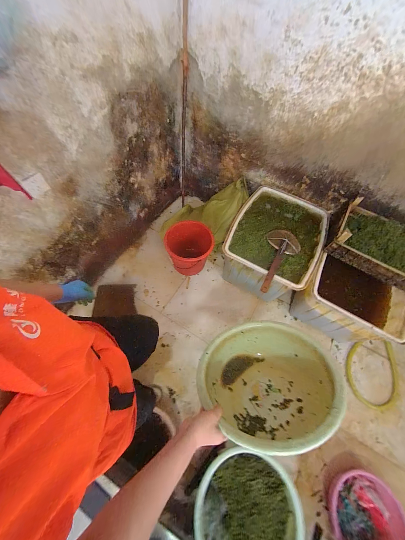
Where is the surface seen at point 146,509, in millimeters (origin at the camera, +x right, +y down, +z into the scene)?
(-96, 411, 339)

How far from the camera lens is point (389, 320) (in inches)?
47.34

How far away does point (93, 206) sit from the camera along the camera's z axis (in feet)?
3.955

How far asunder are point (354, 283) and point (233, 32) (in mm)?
1566

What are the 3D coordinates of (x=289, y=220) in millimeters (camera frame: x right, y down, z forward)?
(614, -346, 1395)

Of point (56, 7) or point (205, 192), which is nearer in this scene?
point (56, 7)

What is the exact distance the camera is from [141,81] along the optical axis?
3.450ft

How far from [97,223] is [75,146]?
0.463m

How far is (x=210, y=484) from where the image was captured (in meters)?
0.770

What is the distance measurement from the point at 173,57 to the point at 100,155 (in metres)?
0.741

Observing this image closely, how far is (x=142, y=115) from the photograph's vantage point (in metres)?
1.153

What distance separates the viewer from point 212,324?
1417mm

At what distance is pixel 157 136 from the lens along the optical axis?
134.6cm

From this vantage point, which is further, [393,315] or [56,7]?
[393,315]

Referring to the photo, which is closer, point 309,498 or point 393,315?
point 309,498

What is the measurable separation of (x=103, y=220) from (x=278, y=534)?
1670mm

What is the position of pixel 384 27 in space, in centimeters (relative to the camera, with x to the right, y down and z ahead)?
(74.1, -98.4, 80.2)

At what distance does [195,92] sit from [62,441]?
1.750m

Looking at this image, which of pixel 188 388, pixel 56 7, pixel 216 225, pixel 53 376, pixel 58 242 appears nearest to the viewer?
pixel 53 376

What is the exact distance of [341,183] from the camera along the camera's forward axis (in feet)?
4.179

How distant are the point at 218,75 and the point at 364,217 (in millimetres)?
1268

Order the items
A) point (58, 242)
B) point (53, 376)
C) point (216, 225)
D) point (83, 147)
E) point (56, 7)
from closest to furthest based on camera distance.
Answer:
point (53, 376) < point (56, 7) < point (83, 147) < point (58, 242) < point (216, 225)

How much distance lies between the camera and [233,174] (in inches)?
63.46
